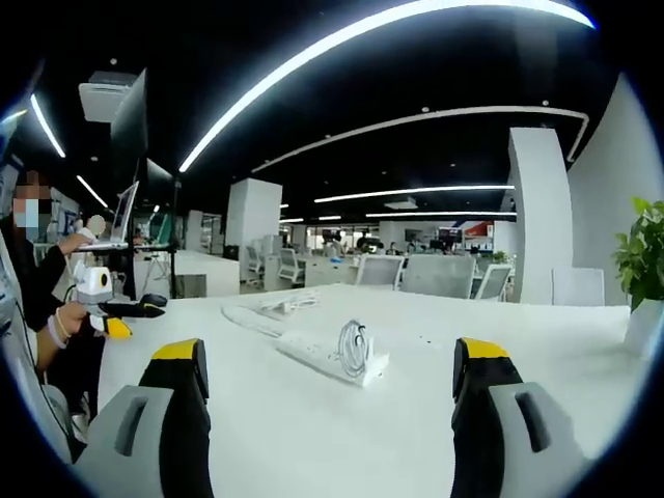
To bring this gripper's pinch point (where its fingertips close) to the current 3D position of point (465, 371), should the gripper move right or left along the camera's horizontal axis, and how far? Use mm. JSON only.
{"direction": "right", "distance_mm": 50}

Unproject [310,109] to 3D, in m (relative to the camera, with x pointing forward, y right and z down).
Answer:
(2.421, -0.262, -1.787)

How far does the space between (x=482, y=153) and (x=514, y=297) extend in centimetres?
224.5

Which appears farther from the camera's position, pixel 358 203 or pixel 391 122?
pixel 358 203

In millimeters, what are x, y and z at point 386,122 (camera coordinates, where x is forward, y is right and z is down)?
(2471, 726, -1633)

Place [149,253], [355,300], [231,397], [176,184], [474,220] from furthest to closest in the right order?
1. [474,220]
2. [149,253]
3. [176,184]
4. [355,300]
5. [231,397]

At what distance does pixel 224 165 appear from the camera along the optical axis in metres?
4.08

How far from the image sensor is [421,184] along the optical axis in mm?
4239

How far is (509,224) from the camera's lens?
11.484 feet

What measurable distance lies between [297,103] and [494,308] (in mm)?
2845

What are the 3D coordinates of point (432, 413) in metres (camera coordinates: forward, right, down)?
(0.203, 0.133, 0.218)

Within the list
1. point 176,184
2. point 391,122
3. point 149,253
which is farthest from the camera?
point 391,122

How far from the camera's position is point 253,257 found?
4237 mm

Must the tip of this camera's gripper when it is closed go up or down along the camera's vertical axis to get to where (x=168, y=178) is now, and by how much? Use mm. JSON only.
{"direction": "up", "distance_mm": 646}

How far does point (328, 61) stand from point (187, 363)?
8.027ft

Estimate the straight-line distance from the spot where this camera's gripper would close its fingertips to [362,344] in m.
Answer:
0.13

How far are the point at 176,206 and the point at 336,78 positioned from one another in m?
2.02

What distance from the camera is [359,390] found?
27.4 cm

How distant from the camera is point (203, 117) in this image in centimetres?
237.9

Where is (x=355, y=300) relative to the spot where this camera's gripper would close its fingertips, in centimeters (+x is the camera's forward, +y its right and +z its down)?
(76.9, 9.1, 16.6)

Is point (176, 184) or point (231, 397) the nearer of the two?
point (231, 397)

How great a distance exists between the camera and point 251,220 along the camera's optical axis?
4438 mm

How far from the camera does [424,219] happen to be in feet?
14.66

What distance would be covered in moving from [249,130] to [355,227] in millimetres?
2945

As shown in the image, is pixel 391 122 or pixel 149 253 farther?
pixel 391 122

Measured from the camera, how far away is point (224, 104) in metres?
2.16

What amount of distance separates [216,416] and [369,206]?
4.75 m
